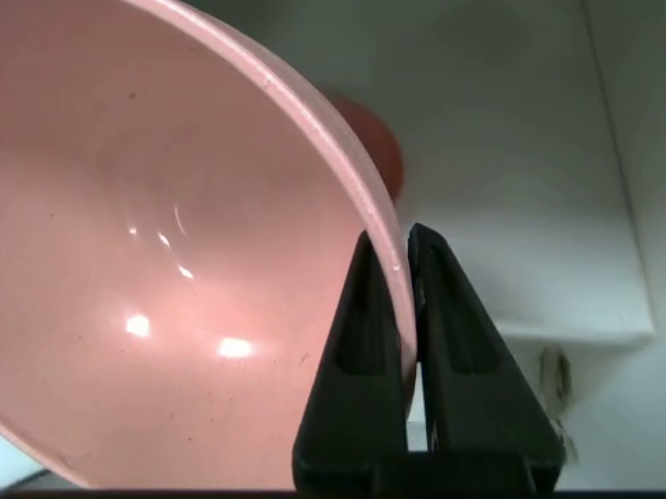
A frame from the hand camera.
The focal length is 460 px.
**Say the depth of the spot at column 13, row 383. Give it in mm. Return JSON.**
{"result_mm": 145}

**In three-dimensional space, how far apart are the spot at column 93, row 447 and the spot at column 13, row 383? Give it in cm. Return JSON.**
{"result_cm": 3}

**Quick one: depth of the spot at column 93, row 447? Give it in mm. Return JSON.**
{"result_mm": 146}

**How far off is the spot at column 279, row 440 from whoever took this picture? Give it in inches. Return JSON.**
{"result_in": 6}

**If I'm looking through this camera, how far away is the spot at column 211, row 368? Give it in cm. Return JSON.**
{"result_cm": 16}

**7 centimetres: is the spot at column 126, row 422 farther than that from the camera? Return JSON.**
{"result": true}

